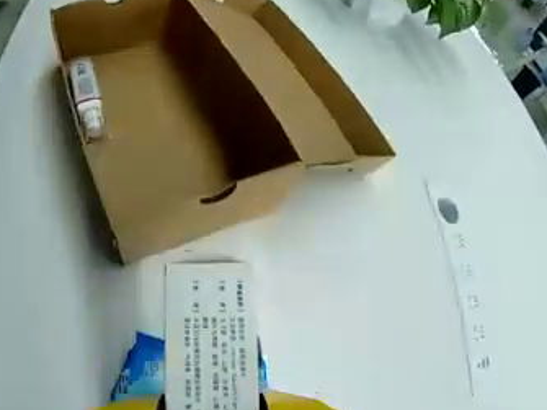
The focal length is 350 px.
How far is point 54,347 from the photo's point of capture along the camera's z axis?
0.738 feet

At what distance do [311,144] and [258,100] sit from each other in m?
0.060

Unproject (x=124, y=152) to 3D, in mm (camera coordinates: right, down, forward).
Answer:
(-146, -55, 319)

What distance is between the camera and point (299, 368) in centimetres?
28.5

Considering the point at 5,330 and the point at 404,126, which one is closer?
the point at 5,330

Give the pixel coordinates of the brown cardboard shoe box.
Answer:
(211, 103)

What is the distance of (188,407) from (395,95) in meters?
0.542

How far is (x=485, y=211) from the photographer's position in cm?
47.1

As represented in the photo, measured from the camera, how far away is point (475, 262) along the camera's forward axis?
41.7cm

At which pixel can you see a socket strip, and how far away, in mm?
(471, 299), 386 mm

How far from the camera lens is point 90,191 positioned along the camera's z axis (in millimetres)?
296

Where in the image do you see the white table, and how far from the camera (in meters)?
(391, 283), 0.355 meters

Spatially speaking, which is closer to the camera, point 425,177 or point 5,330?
point 5,330

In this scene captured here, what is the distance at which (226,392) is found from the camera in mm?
89

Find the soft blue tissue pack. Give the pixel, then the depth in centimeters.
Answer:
[136, 368], 20.4 centimeters

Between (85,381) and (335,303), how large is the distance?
240 millimetres

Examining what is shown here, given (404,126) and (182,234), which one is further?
(404,126)

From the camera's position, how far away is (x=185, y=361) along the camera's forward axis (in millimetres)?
90

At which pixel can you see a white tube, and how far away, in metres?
[85, 100], 0.305 metres

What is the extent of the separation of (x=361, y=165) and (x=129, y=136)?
23.9cm

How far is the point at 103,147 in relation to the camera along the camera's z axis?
12.37 inches

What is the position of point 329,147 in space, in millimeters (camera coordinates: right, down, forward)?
(55, -56, 333)
